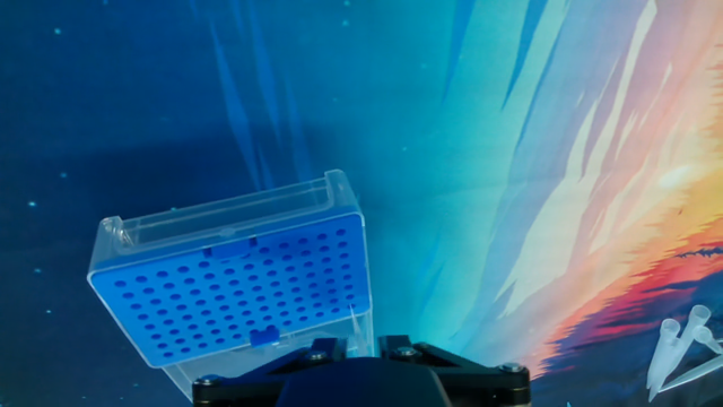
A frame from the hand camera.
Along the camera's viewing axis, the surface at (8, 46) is 18.2 centimetres out.
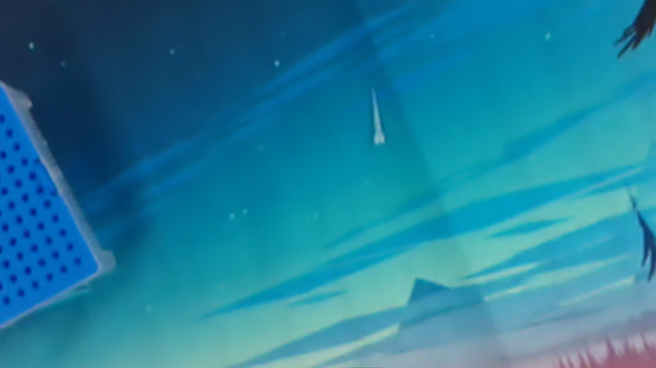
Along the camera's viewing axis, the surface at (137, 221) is 45.5 centimetres out.
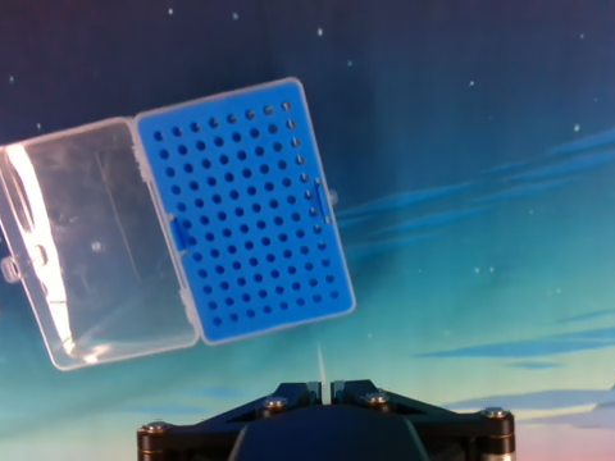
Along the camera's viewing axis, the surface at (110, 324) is 33.7 centimetres out.
